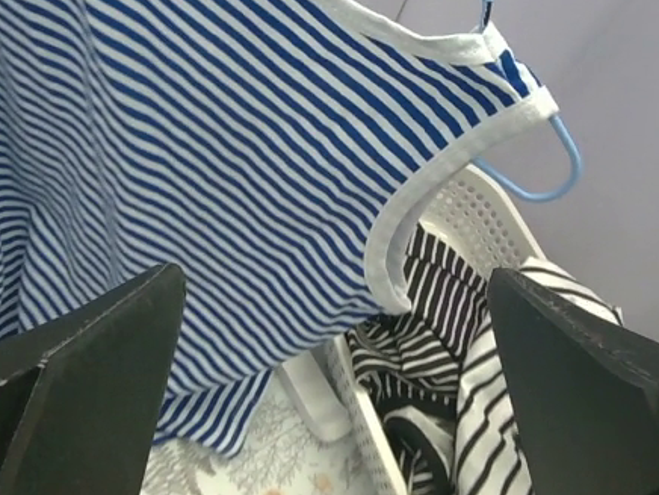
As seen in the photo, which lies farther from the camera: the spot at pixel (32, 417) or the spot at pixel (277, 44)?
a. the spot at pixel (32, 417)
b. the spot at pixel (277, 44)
b
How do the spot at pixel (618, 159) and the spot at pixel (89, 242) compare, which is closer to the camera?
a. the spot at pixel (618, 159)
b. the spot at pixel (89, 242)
b
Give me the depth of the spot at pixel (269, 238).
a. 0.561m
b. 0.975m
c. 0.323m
c
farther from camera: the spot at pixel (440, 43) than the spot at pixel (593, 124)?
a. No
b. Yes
a
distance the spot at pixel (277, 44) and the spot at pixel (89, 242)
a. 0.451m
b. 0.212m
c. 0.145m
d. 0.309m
b
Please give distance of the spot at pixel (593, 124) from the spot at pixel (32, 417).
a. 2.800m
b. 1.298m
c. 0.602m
c
